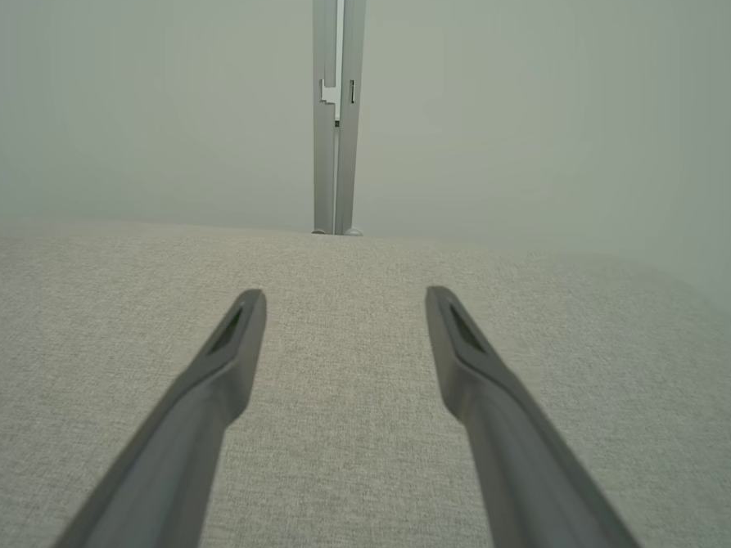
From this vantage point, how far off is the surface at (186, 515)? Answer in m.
About 0.059 meters.
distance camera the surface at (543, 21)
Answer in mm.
About 600 millimeters.
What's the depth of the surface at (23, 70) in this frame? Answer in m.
About 0.645 meters.
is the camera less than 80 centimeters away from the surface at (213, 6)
Yep.
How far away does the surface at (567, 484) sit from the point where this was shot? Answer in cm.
About 6.2 centimeters.
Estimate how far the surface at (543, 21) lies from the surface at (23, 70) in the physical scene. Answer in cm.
About 86.7 centimeters.
